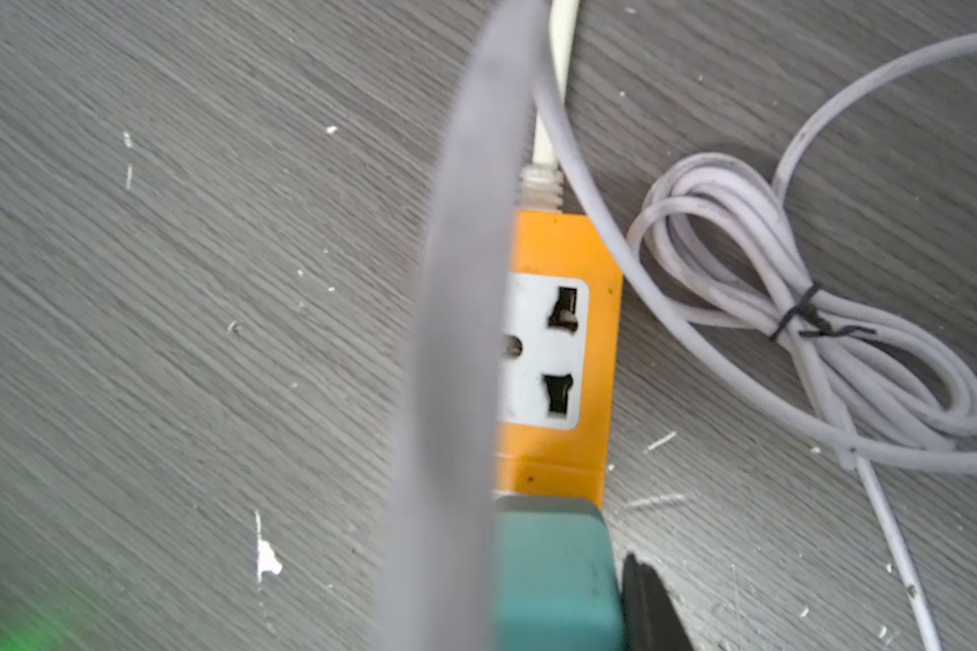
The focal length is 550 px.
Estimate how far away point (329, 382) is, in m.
0.17
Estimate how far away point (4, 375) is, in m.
0.18
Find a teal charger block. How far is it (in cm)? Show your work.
Pixel: (562, 613)
Endpoints: (496, 630), (624, 630)
Apparent size = 624 - 496 = 128 px
True size ≈ 1.6 cm
Depth = focal length · true size / apparent size = 550 · 1.6 / 128 = 6.9 cm
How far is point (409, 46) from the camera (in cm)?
16.3
